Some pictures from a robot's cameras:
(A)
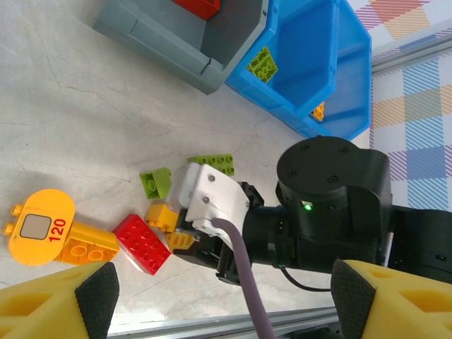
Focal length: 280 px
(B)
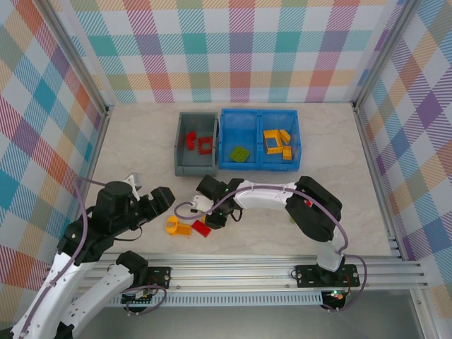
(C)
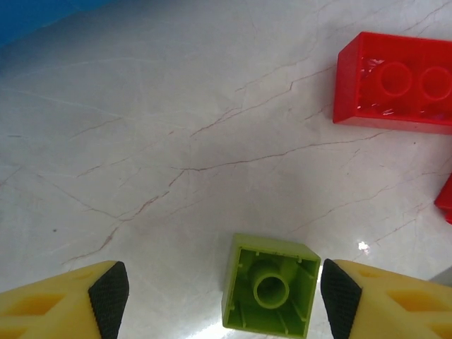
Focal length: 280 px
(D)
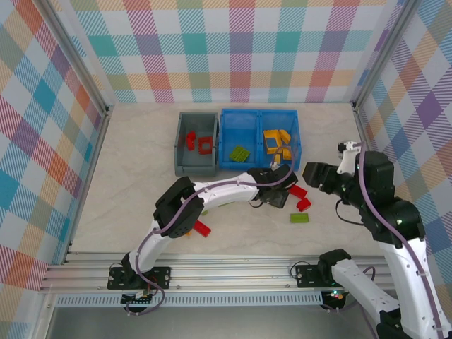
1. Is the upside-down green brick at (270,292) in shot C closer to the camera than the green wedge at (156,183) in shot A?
Yes.
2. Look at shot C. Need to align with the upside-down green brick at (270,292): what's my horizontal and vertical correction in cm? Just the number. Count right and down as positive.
(1.9, 2.0)
